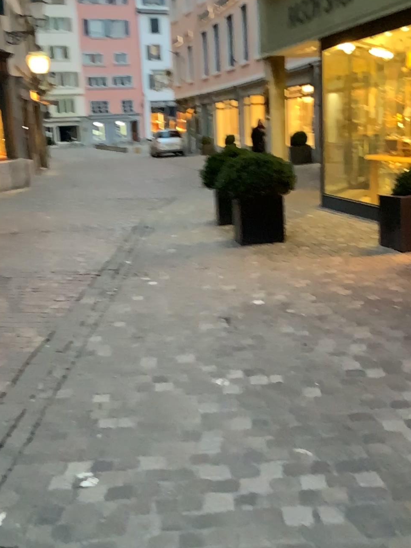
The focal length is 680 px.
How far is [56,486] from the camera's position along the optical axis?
2507mm

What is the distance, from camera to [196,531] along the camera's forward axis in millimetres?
2170

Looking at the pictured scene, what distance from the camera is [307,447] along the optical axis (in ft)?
8.74

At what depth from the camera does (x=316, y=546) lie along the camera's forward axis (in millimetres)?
2048

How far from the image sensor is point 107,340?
4.22 m

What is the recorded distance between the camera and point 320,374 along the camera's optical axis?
3.42 meters

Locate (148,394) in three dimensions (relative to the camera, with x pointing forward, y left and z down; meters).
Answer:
(3.32, 0.28, 0.59)

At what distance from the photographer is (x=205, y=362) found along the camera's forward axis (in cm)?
372

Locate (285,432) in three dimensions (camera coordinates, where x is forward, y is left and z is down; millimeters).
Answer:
(2813, -331, 657)

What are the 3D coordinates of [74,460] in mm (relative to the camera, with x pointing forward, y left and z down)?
(2688, 517, 742)

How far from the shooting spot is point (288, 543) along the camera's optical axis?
6.80ft

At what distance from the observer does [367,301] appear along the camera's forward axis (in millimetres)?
4665
